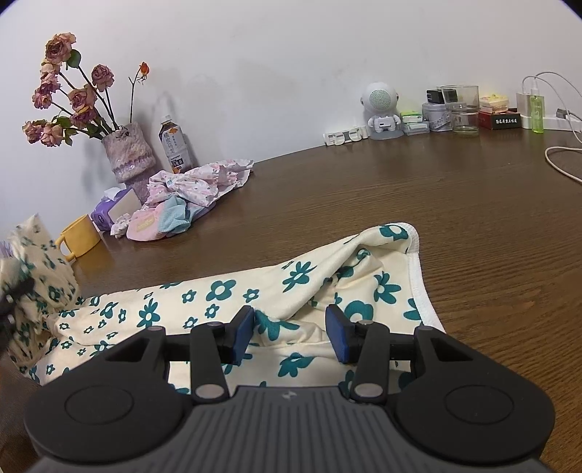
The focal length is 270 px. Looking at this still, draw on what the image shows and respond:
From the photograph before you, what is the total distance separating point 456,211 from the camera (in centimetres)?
24.0

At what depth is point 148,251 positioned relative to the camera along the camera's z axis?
0.392 meters

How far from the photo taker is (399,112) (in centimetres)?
55.9

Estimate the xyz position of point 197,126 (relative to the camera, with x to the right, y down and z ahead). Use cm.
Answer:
(-25.5, -32.9, 66.4)

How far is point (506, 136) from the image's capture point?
395mm

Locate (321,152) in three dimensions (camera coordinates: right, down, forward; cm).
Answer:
(6.9, -20.7, 57.5)

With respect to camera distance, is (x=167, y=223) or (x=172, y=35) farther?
(x=172, y=35)

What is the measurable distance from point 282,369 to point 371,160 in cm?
40.7

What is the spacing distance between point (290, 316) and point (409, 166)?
32.5cm

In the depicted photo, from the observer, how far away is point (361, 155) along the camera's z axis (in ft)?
1.588

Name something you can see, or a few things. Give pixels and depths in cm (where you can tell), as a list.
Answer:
- yellow mug [82, 237]: 52.2 cm
- brown table [455, 218]: 23.2 cm
- bottle [175, 146]: 63.2 cm
- tissue pack [113, 211]: 56.0 cm
- glass [460, 109]

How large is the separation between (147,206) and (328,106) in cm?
47.1

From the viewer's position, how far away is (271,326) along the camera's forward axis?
0.151 metres

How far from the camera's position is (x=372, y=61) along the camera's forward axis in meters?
0.514

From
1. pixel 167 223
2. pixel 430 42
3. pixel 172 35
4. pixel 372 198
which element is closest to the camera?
pixel 372 198

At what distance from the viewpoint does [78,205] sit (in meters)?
0.875

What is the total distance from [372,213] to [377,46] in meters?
0.492
